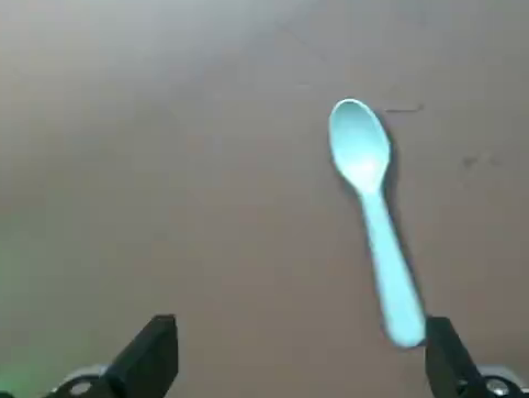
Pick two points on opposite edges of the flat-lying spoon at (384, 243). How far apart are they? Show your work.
Real span ≈ 16.8 cm
Opposite edges: (348, 99), (410, 347)
Span in pixels = sqrt((410 - 348)^2 + (347 - 99)^2) = 256 px
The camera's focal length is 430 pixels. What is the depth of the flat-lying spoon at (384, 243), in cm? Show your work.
Depth = focal length * real span / span in pixels = 430 * 16.8 / 256 = 28.2 cm
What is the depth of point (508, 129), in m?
0.242
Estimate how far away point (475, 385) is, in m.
0.097
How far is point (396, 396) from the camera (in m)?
0.295
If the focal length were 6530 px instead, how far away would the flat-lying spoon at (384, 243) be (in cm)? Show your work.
Depth = focal length * real span / span in pixels = 6530 * 16.8 / 256 = 428.5 cm
